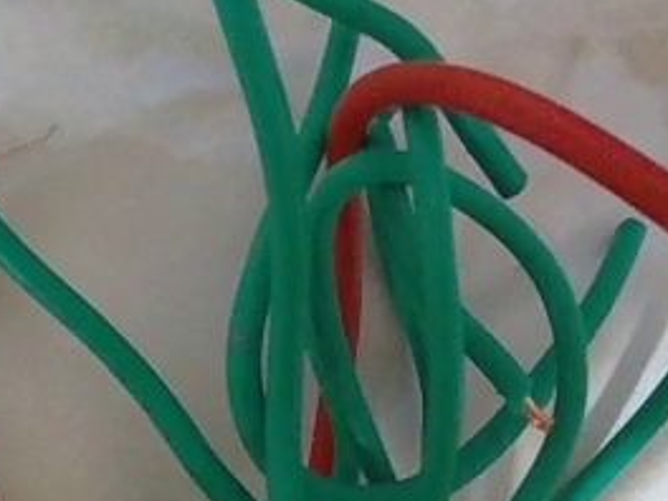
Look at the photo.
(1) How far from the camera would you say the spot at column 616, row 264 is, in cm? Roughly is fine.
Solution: The spot at column 616, row 264 has a depth from the camera of 11 cm.
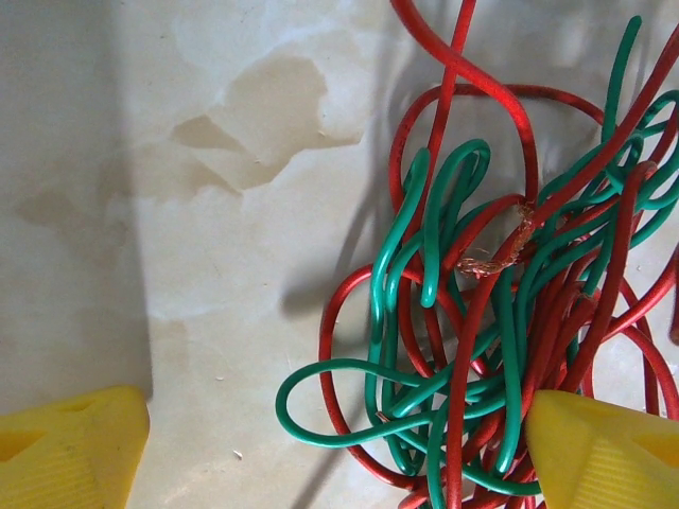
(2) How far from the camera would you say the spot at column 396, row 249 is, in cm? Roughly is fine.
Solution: The spot at column 396, row 249 has a depth from the camera of 10 cm.
